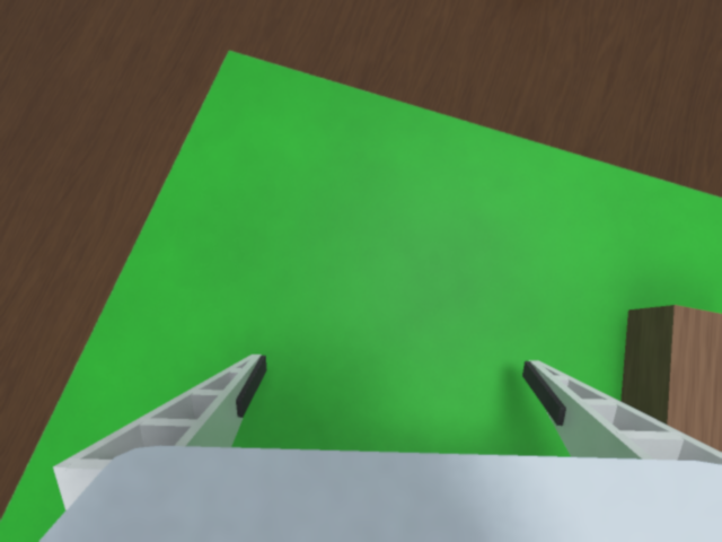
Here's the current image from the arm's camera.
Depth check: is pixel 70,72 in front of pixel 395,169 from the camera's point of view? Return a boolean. false
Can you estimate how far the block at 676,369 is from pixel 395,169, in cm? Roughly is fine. Straight-line distance, pixel 395,169 to the block at 676,369: 14 cm.
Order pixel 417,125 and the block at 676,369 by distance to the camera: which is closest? From the camera's viewpoint, the closer of pixel 417,125 and the block at 676,369 is the block at 676,369.
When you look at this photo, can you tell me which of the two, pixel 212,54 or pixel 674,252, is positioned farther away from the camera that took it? Checking pixel 212,54 against pixel 674,252, the farther from the camera turns out to be pixel 212,54.
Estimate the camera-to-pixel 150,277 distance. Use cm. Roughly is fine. Pixel 150,277 is at a depth of 17 cm.
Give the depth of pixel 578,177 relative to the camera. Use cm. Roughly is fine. The distance from the camera to pixel 578,177 is 17 cm.
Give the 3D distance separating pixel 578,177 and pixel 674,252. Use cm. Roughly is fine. The real-world distance between pixel 578,177 and pixel 674,252 is approximately 5 cm.
